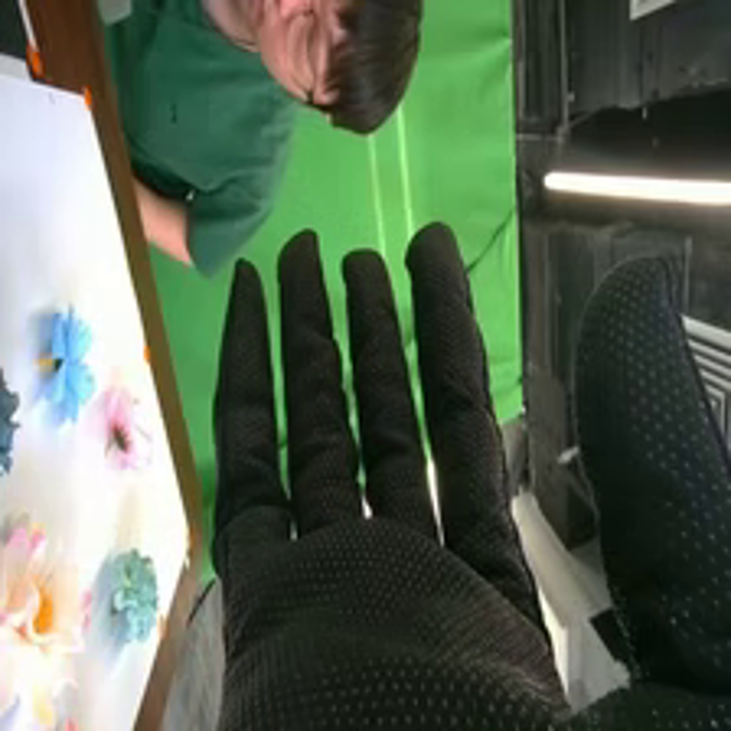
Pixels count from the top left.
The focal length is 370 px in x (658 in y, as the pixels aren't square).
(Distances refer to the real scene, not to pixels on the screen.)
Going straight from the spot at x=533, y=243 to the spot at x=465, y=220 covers 1.86 meters.
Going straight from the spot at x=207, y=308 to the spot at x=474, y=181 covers 1.10 meters.
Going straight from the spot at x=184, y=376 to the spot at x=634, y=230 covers 2.40 meters.
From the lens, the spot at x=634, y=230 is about 2.11 meters away.
